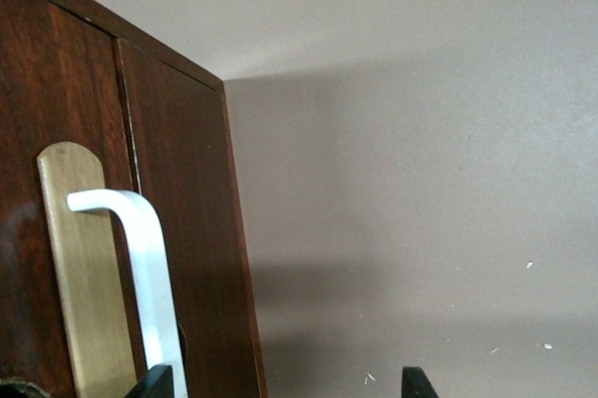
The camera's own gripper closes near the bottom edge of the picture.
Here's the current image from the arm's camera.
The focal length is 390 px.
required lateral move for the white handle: left
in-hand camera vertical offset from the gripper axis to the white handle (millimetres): up: 73
